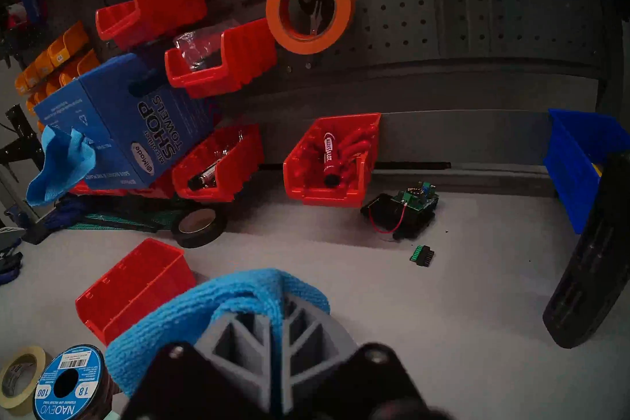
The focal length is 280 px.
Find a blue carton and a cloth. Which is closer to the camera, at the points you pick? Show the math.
Blue carton: pixel (140, 124), depth ≈ 40.4 cm
Cloth: pixel (68, 156), depth ≈ 36.7 cm
Compare the depths: 36.7 < 40.4
Closer: cloth
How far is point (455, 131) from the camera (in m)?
0.373
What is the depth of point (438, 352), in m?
0.270
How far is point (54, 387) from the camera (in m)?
0.247
